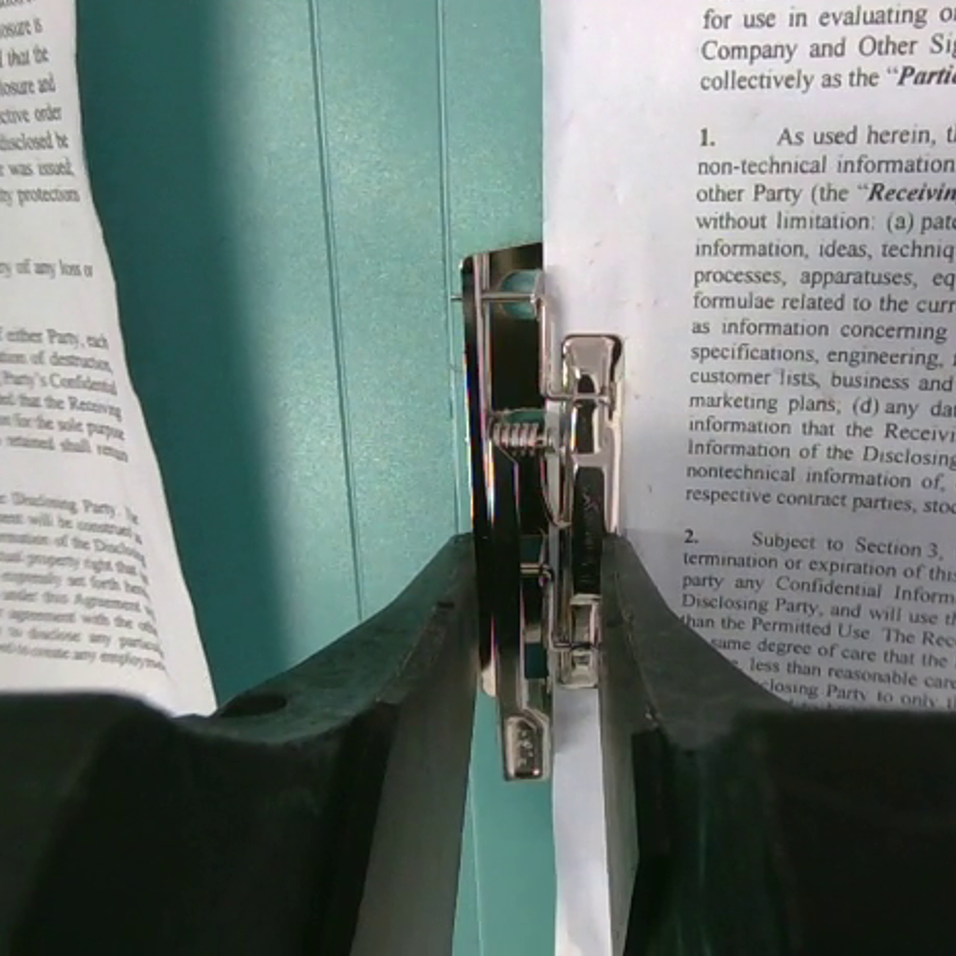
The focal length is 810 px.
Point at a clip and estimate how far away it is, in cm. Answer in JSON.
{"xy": [541, 401], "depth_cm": 13.3}
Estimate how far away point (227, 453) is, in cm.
16.3
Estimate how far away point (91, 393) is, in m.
0.164
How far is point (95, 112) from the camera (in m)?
0.147
